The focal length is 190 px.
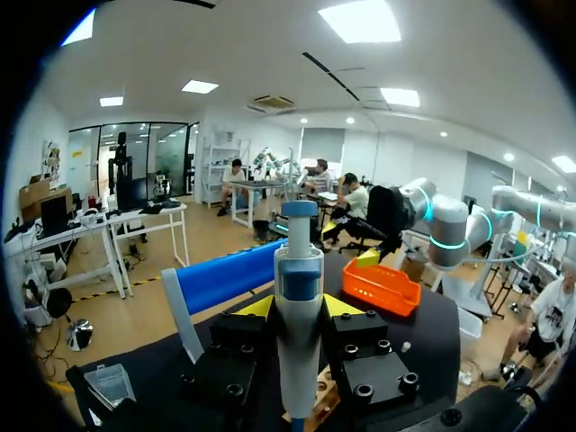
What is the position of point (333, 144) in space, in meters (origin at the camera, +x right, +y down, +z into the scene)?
(1.162, -2.537, 5.580)

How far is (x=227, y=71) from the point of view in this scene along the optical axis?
2072 mm

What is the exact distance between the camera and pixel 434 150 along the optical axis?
3.829m

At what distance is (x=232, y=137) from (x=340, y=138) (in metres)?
3.210

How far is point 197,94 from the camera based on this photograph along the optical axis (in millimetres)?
2933

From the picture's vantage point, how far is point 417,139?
13.250ft

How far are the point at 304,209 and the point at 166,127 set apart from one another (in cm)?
615.4

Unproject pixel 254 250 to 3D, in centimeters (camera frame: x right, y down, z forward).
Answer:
(-7.2, 4.4, 31.8)

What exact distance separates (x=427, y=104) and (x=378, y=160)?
2620 millimetres

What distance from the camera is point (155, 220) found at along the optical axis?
9.547ft

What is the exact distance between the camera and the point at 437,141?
3697 millimetres

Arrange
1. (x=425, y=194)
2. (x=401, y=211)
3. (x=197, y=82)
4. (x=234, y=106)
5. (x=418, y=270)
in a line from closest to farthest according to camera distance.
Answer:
1. (x=401, y=211)
2. (x=425, y=194)
3. (x=418, y=270)
4. (x=197, y=82)
5. (x=234, y=106)

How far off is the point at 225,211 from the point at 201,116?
2714mm

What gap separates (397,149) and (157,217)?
5967 millimetres

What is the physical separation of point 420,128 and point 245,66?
12.437ft

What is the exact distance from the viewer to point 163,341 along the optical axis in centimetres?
32.2

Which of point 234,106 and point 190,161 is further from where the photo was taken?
point 190,161

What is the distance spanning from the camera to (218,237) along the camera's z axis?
2749mm

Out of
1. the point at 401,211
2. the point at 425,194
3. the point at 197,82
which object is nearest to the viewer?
the point at 401,211

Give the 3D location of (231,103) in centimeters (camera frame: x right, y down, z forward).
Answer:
(-155.7, -292.7, 372.0)

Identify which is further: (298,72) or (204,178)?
(204,178)

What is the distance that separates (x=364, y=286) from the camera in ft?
1.933

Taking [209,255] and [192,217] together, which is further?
[192,217]
